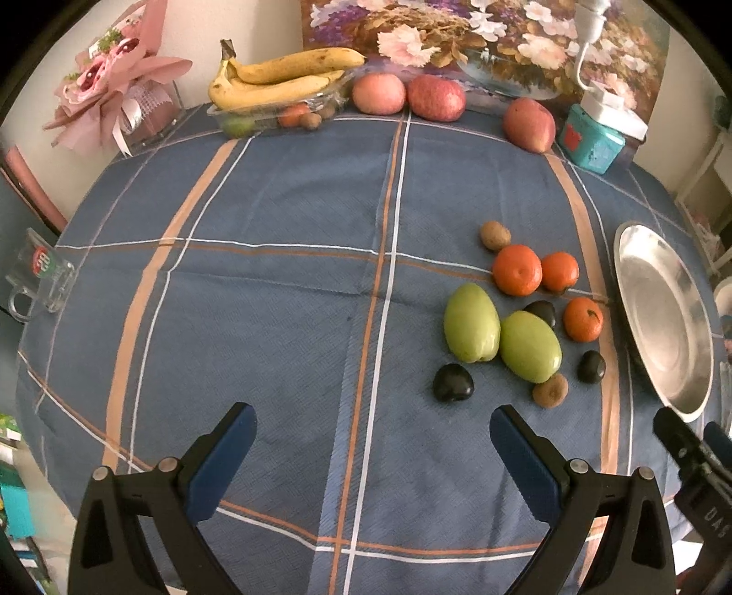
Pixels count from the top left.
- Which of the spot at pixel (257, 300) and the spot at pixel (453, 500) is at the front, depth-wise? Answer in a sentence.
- The spot at pixel (257, 300) and the spot at pixel (453, 500) differ in depth, and the closer of them is the spot at pixel (453, 500).
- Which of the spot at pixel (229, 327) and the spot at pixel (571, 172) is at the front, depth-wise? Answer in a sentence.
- The spot at pixel (229, 327) and the spot at pixel (571, 172) differ in depth, and the closer of them is the spot at pixel (229, 327).
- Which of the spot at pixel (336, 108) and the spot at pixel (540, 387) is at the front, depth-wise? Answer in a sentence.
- The spot at pixel (336, 108) and the spot at pixel (540, 387) differ in depth, and the closer of them is the spot at pixel (540, 387).
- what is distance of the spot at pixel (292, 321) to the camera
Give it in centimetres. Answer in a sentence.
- The estimated depth of the spot at pixel (292, 321) from the camera is 19.8 centimetres.
